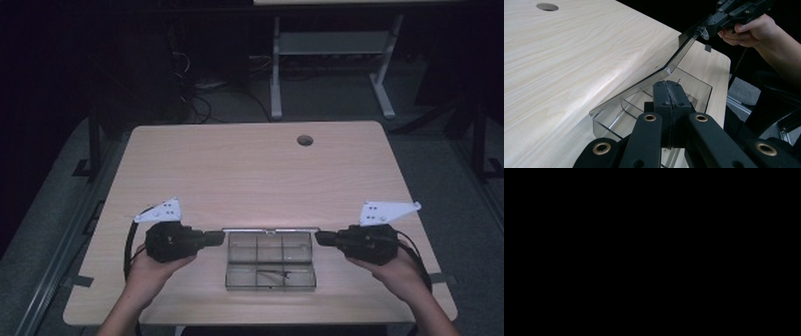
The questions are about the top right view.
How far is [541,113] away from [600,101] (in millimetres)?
79

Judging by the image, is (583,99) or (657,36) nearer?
(583,99)

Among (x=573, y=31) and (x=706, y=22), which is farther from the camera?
(x=573, y=31)

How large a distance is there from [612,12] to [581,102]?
37.1 centimetres

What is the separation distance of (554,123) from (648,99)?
0.15 m

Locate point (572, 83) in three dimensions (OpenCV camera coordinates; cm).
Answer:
(-13.5, -0.1, 25.6)

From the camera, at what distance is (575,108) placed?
227 mm

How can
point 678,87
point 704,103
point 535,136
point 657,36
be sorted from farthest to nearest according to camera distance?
point 657,36, point 704,103, point 535,136, point 678,87

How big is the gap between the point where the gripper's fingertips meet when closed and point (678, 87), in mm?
12

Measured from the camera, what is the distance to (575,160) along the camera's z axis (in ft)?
0.59

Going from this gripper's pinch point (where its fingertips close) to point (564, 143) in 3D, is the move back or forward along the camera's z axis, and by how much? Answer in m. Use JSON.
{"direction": "forward", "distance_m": 0.076}

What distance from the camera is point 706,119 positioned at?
72 millimetres

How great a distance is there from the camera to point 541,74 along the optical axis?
9.88 inches

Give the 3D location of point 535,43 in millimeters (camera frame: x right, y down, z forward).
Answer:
(-231, -81, 298)

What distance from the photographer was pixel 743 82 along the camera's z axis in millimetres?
1687

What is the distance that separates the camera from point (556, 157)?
0.18 m

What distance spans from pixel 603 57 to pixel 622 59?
42mm

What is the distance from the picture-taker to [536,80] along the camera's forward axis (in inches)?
9.45

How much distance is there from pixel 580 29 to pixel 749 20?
36.7 cm

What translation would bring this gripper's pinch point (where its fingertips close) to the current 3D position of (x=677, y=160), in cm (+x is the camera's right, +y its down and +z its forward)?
(2.6, 10.1, 10.3)

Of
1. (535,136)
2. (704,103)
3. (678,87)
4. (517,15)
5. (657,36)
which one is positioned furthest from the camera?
(657,36)

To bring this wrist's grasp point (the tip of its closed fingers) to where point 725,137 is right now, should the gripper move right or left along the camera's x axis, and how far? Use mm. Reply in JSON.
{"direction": "right", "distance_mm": 19}

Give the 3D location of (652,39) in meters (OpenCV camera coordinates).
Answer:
(0.001, -0.130, 0.445)

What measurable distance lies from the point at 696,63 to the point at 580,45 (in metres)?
0.30

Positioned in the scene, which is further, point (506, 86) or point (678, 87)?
point (506, 86)

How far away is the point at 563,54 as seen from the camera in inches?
11.71

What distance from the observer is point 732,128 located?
394 mm
